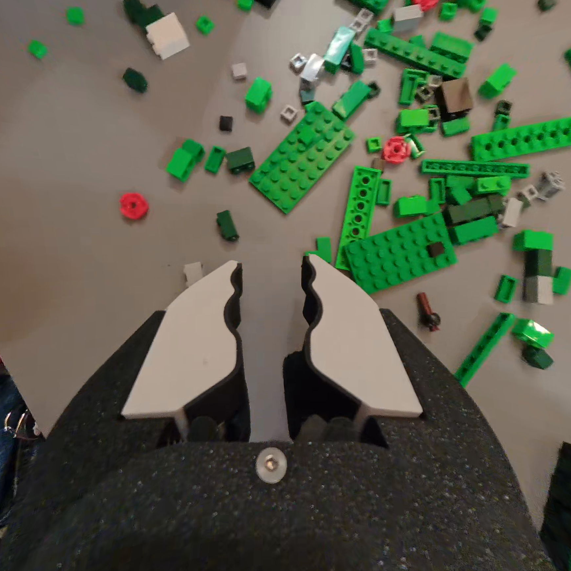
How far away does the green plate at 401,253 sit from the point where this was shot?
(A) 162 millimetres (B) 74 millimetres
A
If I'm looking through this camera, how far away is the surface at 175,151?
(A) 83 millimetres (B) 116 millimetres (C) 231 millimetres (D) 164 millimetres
D
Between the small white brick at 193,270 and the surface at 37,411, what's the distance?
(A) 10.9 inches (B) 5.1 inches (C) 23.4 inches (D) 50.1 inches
B
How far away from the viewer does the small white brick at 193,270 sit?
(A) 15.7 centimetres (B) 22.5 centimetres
A
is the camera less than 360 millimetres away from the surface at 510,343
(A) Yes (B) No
A
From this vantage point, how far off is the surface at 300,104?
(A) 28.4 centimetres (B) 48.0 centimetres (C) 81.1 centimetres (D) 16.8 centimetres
D
